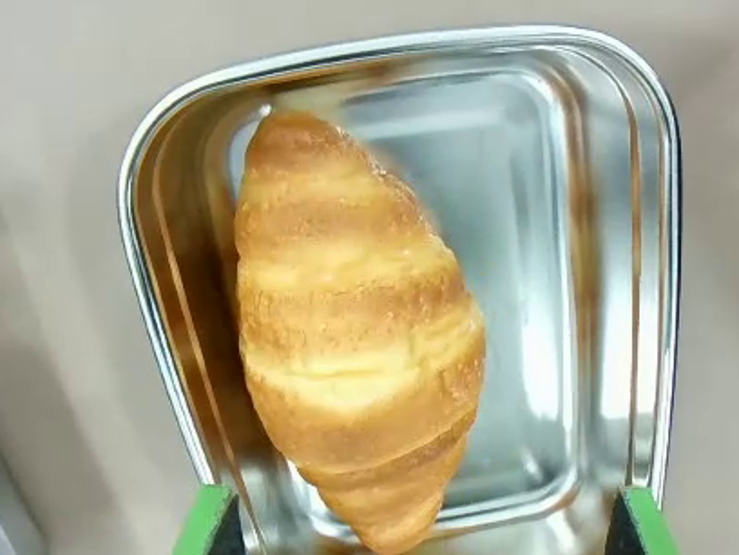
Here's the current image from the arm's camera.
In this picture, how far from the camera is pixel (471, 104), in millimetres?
approximately 185mm

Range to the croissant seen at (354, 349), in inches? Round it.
approximately 6in

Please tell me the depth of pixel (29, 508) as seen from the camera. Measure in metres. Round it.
approximately 0.23m

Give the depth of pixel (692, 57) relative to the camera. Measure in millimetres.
approximately 183mm

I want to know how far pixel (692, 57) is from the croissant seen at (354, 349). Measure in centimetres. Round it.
approximately 14cm

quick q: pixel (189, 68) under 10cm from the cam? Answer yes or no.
no

